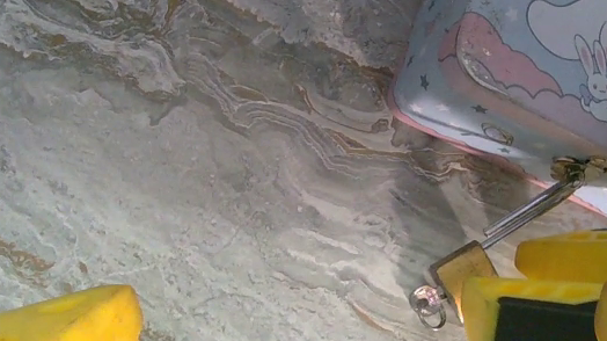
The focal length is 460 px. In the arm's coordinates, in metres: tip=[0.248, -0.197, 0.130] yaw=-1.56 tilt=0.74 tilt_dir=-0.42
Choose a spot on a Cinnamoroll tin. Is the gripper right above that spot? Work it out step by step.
Cinnamoroll tin: pixel (562, 11)
Going straight down, the gripper lands at: (273, 270)
Gap right in the image ≈ 0.096 m
Gap up in the image ≈ 0.101 m
Image right, in the arm's axes = (cos(yaw), sin(yaw)) = (cos(-1.56), sin(-1.56)) = (0.011, -1.000)
Image up, in the arm's axes = (-sin(yaw), cos(yaw)) = (1.000, 0.011)
Move = gap right × image right + gap up × image up = 0.096 × (0.011, -1.000) + 0.101 × (1.000, 0.011) = (0.102, -0.095) m
Target = tip + move = (0.248, -0.197) + (0.102, -0.095) = (0.350, -0.292) m
Distance to move = √(0.102² + (-0.095)²) = 0.139 m
Lined up (within 0.02 m)? 0.139 ≥ 0.02, so no
